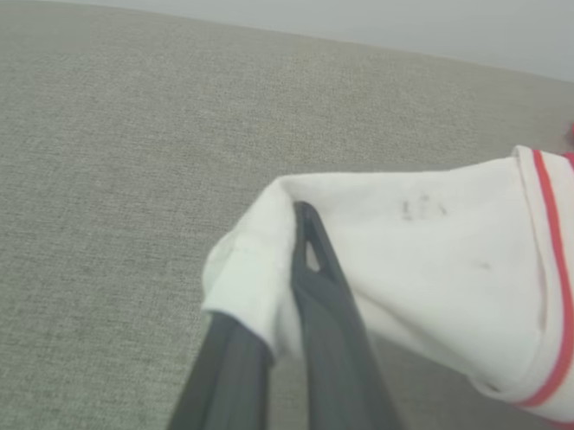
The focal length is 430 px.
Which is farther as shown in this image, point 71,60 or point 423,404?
point 71,60

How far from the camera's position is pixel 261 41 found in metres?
0.395

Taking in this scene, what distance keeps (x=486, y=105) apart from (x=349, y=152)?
0.521 ft

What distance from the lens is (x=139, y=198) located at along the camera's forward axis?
0.754 feet

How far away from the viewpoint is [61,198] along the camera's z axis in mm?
225

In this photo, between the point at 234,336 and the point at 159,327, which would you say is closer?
the point at 234,336

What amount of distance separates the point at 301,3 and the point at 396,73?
0.274m

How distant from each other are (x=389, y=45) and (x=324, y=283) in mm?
606

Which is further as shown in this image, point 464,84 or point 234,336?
point 464,84

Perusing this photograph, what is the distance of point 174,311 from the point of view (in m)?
0.190

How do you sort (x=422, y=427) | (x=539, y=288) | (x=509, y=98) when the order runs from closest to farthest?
(x=539, y=288), (x=422, y=427), (x=509, y=98)

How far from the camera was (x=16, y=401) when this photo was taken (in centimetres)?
16.4

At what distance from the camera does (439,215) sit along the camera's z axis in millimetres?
117

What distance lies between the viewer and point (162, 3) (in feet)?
1.933

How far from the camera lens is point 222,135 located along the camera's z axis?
0.273m

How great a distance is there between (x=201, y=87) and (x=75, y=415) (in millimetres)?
225

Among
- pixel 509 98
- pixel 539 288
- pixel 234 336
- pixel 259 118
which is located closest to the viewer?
pixel 234 336

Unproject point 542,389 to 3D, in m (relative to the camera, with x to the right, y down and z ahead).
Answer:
(0.064, 0.044, 0.104)

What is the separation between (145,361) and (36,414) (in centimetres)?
4.1

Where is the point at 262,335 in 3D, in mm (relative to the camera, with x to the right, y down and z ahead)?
(-4, 19, 69)

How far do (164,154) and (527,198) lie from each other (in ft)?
0.649

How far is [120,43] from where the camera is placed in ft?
1.164

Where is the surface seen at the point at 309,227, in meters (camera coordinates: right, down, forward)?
(0.005, 0.003, 0.093)
